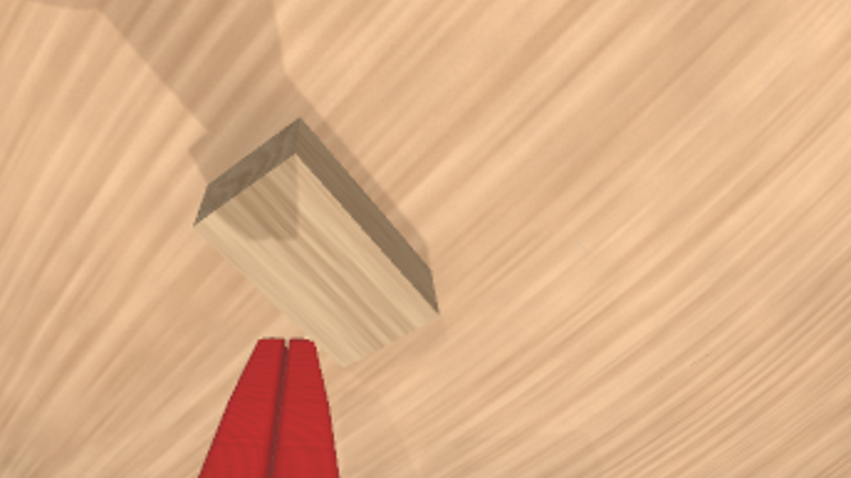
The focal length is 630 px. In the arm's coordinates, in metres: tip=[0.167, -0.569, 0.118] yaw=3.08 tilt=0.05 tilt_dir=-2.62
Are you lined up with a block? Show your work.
Block: pixel (317, 246)
Spot straight below the gripper: (295, 272)
Gap right in the picture ≈ 0.006 m
Gap up in the picture ≈ 0.008 m
Picture right, in the arm's axes = (cos(yaw), sin(yaw)) = (cos(3.08), sin(3.08)) = (-0.998, 0.062)
Picture up, in the arm's axes = (-sin(yaw), cos(yaw)) = (-0.062, -0.998)
Move = gap right * picture right + gap up * picture up = 0.006 * (-0.998, 0.062) + 0.008 * (-0.062, -0.998) = (-0.006, -0.008) m
New position = tip + move = (0.167, -0.569) + (-0.006, -0.008) = (0.161, -0.577) m
Length of the move = sqrt((-0.006)^2 + (-0.008)^2) = 0.010 m
Lined up (within 0.02 m)? 0.010 < 0.02, so yes
